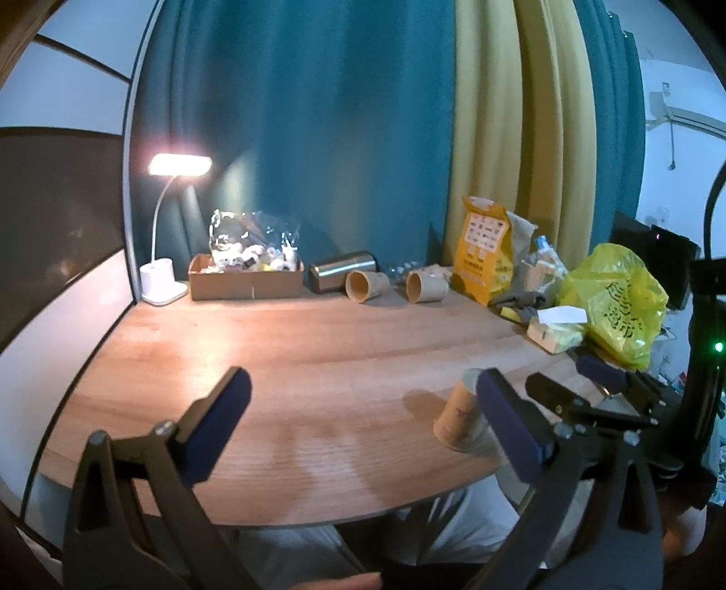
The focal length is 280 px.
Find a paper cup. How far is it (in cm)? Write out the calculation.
Location: (361, 285)
Endpoints: (345, 285), (388, 289)
Span in the image = √((388 - 345)² + (289 - 285)²) = 43 px
True span ≈ 10.0 cm
Depth = focal length · true span / span in the image = 280 · 10.0 / 43 = 65.1 cm
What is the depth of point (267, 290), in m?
0.584
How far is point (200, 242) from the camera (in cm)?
57.4
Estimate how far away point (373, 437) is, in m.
0.292
